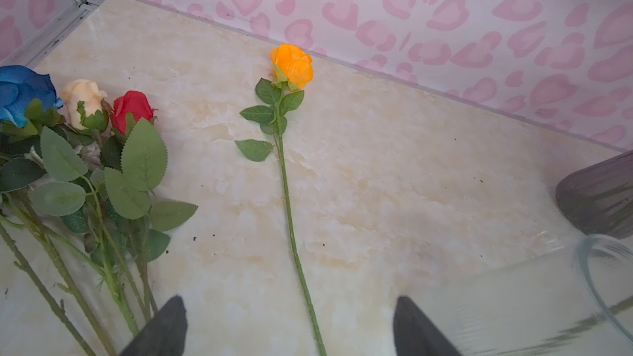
Operator: If a laser pointer's dot moved from the blue rose at (15, 85) to the orange rose at (294, 62) on a screen displaying this picture, would it travel left or right?
Robot: right
Operator: If every pixel's x is replaced by image width minus x, does the blue rose at (15, 85) then sit to the right or left of the orange rose at (294, 62)?
Robot: right
